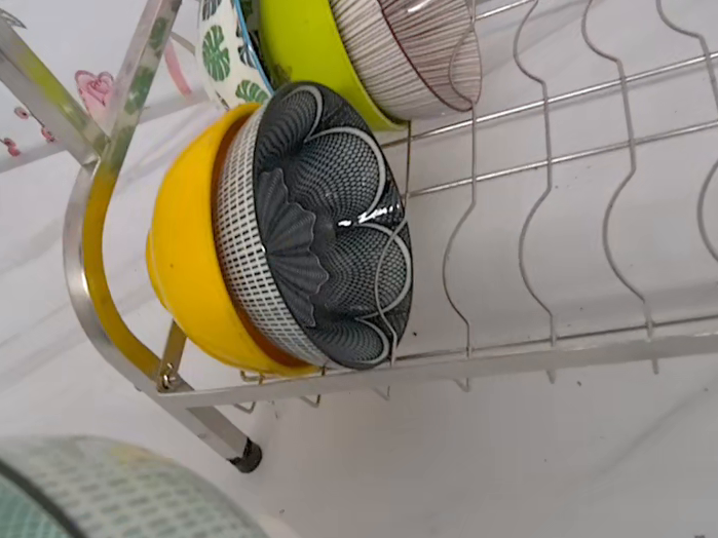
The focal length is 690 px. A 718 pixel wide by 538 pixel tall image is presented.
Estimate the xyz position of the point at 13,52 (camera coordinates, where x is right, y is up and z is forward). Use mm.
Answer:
(-130, 75, 252)

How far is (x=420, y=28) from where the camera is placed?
394 mm

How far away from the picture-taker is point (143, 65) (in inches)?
12.80

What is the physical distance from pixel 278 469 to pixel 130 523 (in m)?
0.276

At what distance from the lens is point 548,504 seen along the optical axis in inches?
11.45

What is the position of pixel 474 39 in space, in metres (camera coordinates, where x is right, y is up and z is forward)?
(0.060, 0.116, 0.391)

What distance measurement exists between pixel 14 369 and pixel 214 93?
10.82 inches

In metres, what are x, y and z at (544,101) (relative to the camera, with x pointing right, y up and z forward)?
(0.104, 0.089, 0.412)

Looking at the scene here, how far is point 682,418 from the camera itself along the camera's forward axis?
28.9cm

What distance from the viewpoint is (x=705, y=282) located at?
31.8cm

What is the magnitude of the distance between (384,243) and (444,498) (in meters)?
0.113

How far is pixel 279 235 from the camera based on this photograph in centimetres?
32.1

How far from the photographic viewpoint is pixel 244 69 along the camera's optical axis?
1.061 ft

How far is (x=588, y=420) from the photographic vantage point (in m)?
0.304

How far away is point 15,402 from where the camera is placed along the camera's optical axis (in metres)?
0.469

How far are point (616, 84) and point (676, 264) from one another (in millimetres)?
118
